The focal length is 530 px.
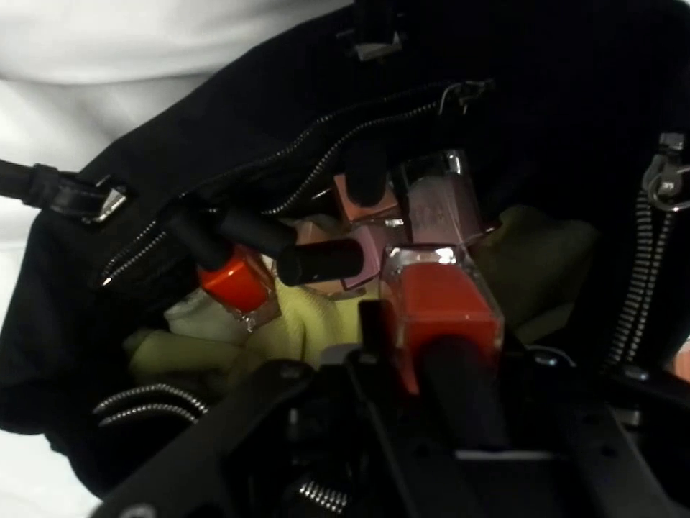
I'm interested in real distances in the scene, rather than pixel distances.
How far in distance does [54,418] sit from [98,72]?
156 mm

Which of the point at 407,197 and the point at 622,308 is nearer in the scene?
the point at 622,308

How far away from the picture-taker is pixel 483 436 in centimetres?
10.3

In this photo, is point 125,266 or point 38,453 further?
point 38,453

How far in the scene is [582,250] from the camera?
0.862 feet

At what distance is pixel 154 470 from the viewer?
0.290 ft

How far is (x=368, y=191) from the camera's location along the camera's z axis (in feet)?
0.710

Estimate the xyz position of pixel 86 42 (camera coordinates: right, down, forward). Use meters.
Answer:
(-0.119, -0.100, 0.241)

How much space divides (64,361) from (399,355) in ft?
0.525

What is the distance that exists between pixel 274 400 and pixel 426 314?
44 millimetres

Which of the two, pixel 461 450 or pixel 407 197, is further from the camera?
pixel 407 197

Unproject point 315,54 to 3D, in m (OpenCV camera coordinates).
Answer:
(-0.011, -0.076, 0.195)

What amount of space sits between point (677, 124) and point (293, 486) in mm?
151

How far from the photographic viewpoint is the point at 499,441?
0.333 feet

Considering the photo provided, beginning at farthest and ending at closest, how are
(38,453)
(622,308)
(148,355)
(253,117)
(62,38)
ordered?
(38,453) > (148,355) > (62,38) > (253,117) > (622,308)

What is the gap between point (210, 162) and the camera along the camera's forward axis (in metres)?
0.221

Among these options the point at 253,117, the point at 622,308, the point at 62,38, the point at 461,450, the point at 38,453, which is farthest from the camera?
the point at 38,453

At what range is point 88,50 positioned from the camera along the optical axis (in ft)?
0.796

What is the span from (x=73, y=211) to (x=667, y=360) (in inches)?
8.63

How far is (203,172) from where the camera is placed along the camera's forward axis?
0.734 feet

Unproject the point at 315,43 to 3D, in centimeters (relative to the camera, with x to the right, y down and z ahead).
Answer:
(-1.1, -7.8, 19.1)

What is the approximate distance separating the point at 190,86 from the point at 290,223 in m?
0.083

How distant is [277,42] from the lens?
0.189m
